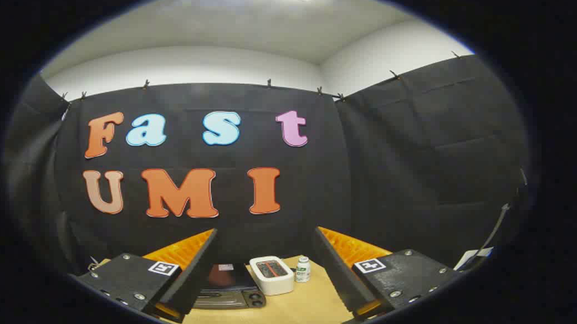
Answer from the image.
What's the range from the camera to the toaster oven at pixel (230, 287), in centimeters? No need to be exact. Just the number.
46
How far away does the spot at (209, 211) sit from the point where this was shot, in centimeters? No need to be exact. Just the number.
79
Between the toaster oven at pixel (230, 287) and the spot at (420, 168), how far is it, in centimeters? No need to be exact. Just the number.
113
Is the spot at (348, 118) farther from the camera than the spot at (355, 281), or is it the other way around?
spot at (348, 118)
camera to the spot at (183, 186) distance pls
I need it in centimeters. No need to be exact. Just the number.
77
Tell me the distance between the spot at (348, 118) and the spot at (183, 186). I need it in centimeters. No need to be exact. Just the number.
120
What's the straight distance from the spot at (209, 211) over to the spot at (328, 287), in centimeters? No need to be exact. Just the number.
69
